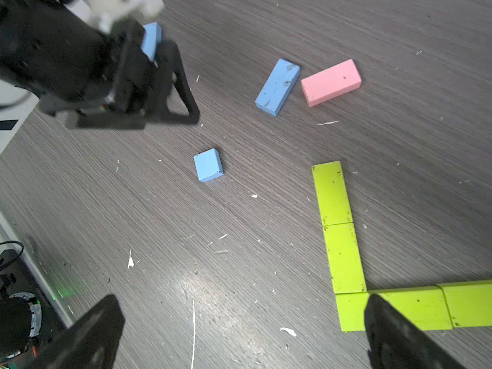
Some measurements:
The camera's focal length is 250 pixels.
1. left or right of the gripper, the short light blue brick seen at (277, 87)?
Right.
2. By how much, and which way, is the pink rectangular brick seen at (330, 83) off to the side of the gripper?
0.091 m right.
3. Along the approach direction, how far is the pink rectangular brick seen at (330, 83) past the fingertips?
~0.229 m.
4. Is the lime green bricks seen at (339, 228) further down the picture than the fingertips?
No.
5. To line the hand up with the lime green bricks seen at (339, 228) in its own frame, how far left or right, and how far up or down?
0.089 m right, 0.078 m down.
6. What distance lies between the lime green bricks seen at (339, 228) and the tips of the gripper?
~0.179 m.
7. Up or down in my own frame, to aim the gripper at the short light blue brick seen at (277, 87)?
Up.
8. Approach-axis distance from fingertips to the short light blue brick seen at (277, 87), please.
~0.246 m.
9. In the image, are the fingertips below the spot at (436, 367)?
No.
